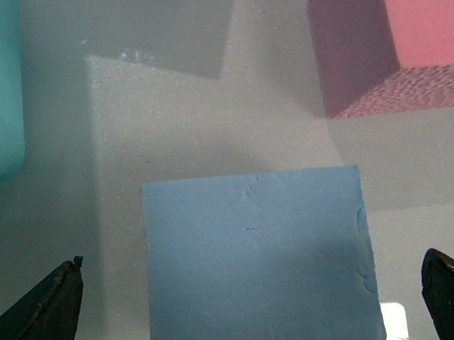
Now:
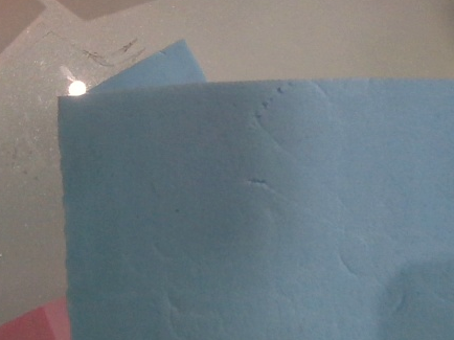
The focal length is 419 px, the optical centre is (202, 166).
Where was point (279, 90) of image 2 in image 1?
moved
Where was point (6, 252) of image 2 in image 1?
out of view
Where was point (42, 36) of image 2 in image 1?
out of view
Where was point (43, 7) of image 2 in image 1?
out of view
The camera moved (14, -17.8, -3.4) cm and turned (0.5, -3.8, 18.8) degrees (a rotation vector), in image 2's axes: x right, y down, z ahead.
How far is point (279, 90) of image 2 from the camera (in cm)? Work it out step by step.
In image 1: it moved, so can't triangulate
Depth by eye ≈ 5.9 cm
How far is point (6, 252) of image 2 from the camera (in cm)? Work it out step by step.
In image 1: out of view, so can't triangulate
Depth by eye ≈ 23.1 cm
